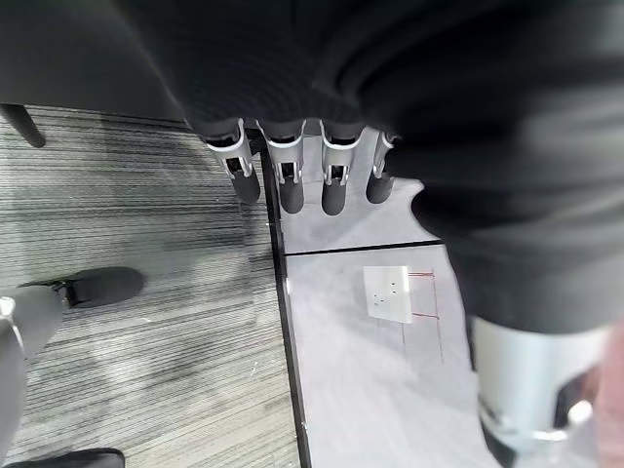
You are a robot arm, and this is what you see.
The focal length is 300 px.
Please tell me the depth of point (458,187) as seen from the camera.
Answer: About 0.068 metres.
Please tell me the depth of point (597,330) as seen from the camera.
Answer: About 0.065 metres.
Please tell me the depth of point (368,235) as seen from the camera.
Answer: About 0.478 metres.
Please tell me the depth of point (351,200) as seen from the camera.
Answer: About 0.500 metres.
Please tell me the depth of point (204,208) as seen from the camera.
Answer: About 0.652 metres.
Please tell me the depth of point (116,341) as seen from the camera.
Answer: About 0.563 metres.
